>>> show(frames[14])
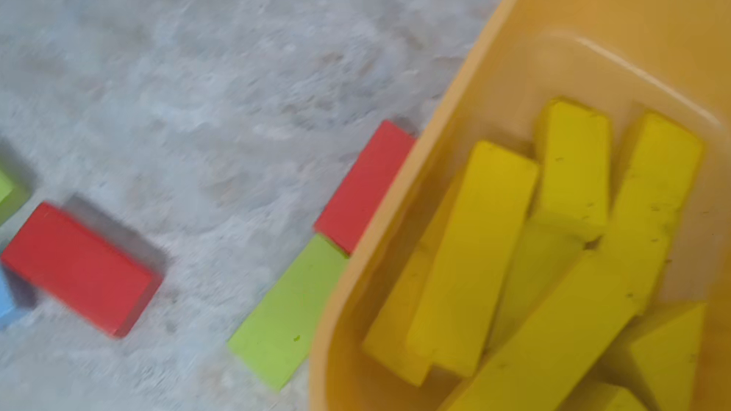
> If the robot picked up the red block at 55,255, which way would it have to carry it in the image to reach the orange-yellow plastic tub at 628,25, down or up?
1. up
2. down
1
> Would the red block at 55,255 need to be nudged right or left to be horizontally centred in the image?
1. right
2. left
1
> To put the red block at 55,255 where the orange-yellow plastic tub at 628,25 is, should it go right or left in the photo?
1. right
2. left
1
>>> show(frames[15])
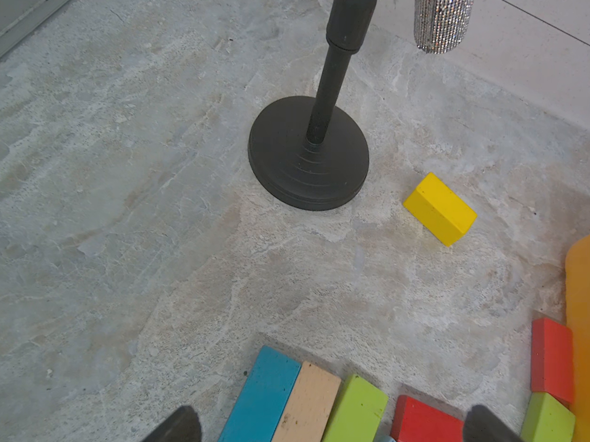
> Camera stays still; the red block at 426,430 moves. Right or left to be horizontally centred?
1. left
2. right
1
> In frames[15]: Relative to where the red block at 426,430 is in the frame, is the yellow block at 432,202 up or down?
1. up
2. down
1
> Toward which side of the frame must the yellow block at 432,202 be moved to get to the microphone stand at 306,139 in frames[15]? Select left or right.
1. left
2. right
1
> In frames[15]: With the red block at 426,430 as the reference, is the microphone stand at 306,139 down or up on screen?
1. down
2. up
2
